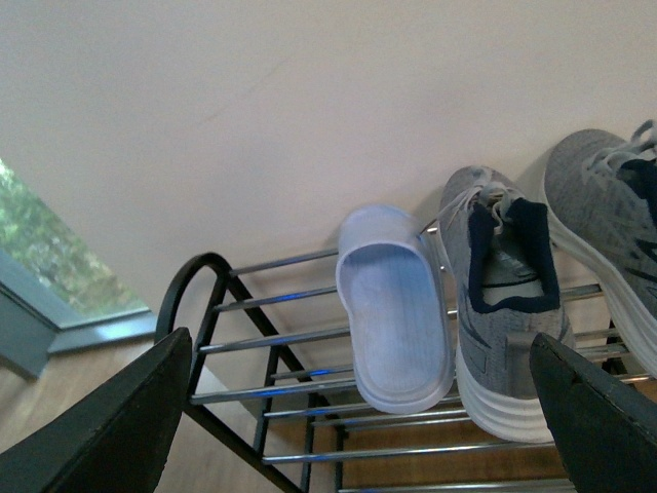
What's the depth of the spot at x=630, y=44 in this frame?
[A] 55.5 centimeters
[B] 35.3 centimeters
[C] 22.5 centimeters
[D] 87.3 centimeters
[B]
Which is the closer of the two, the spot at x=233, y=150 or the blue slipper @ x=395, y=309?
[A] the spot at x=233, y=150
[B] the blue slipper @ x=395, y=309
[B]
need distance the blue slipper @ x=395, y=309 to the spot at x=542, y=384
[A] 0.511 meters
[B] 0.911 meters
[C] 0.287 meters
[C]
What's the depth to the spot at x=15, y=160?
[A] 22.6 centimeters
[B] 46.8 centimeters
[B]
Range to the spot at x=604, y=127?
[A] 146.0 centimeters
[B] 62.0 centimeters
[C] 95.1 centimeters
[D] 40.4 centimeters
[D]
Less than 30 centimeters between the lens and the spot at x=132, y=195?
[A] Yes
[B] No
[B]
